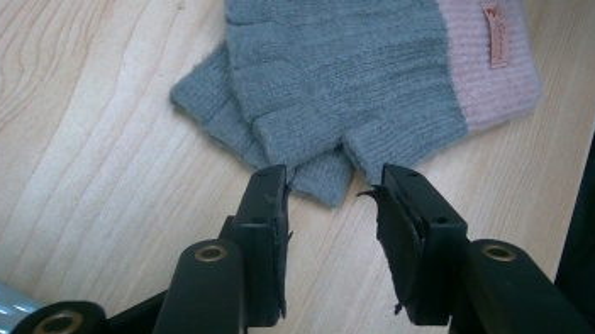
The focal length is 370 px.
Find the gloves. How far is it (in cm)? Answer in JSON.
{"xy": [350, 77], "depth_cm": 17.0}
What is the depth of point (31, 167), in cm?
15.4
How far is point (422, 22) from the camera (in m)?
0.175
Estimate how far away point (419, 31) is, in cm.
17.4
